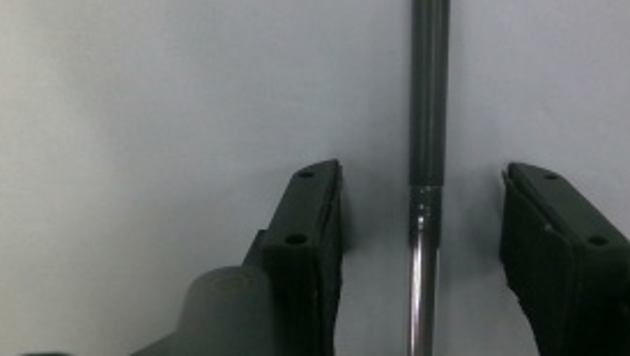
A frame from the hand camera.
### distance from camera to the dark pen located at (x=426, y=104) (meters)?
0.096

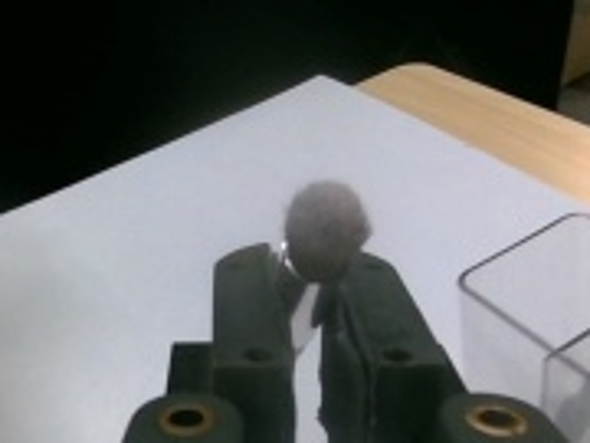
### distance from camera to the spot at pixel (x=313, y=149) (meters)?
0.553

